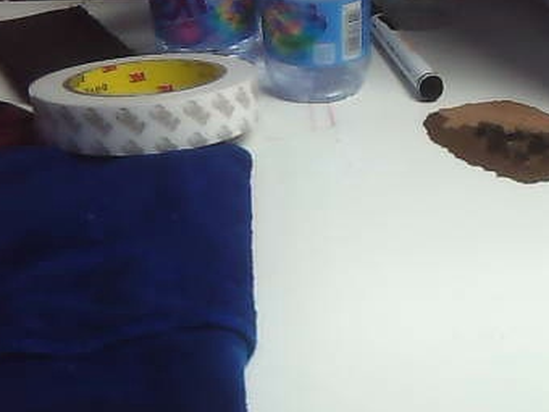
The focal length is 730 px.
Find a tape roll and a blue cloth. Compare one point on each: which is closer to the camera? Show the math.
Tape roll: pixel (133, 105), depth ~ 35.0 cm
Blue cloth: pixel (50, 302), depth ~ 27.8 cm
Compare the depths: 27.8 < 35.0
Closer to the camera: blue cloth
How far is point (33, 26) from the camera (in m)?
0.503
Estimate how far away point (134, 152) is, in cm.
35.9
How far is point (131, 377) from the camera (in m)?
0.257
